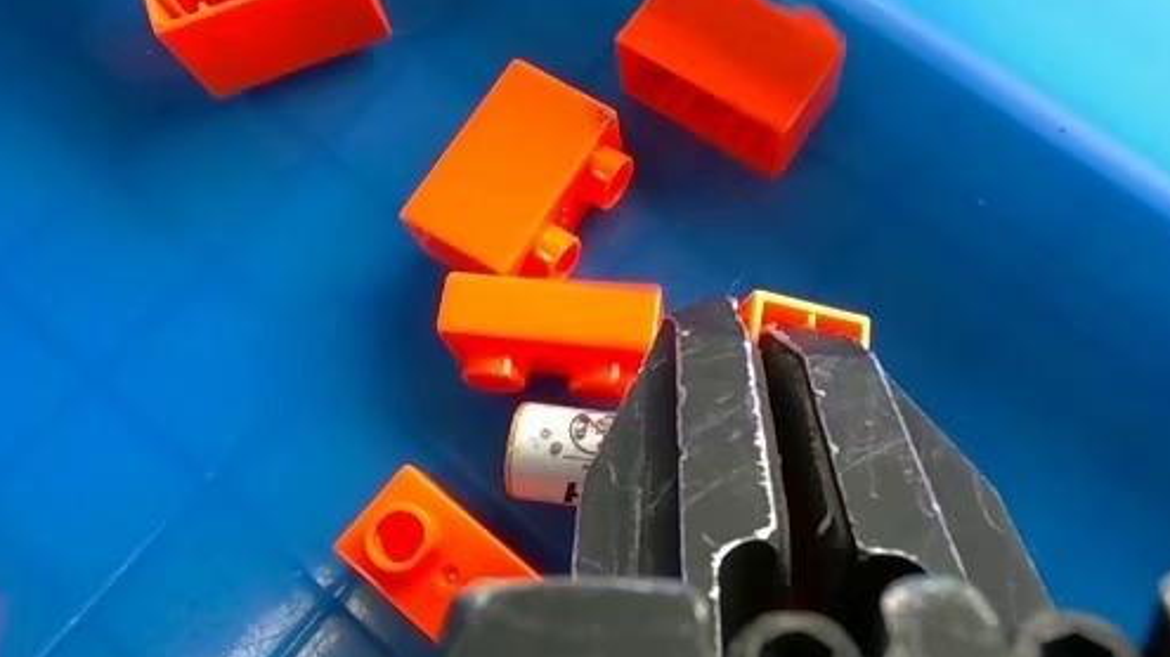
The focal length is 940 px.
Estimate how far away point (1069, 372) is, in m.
0.140
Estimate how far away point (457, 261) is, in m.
0.138
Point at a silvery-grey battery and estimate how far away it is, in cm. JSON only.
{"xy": [556, 440], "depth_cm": 12.5}
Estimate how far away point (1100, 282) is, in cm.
14.4
